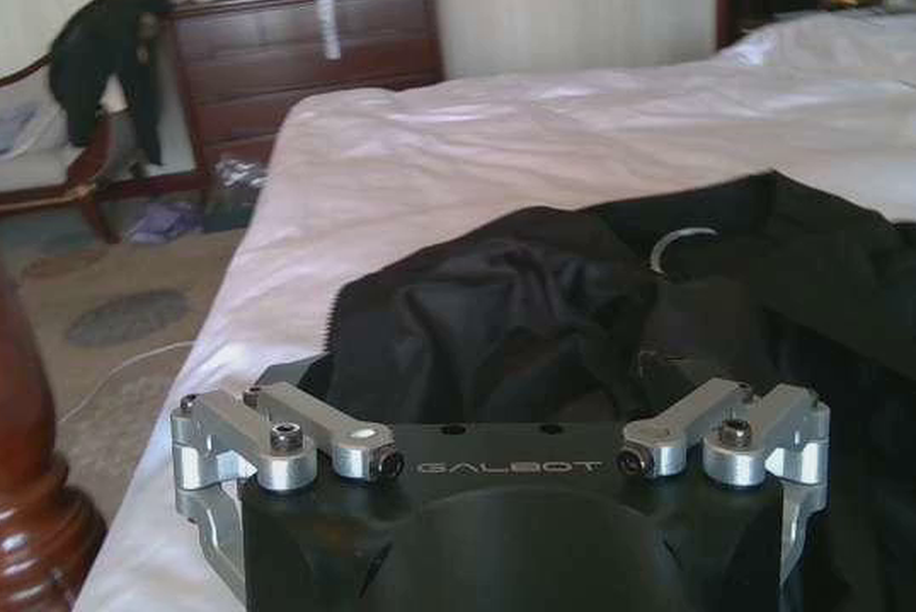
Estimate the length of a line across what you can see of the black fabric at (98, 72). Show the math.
True size: about 39.5 cm
Endpoints: (50, 70), (155, 76)
Size in pixels = sqrt((155 - 50)^2 + (76 - 70)^2) = 105 px
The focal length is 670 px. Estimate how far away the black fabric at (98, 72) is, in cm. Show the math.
Distance = focal length * true size / size in pixels = 670 * 39.5 / 105 = 252.0 cm
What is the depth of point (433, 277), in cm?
41.3
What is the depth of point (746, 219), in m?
0.511
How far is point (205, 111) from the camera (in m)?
2.928
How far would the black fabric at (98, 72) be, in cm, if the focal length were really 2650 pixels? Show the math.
Distance = focal length * true size / size in pixels = 2650 * 39.5 / 105 = 996.9 cm
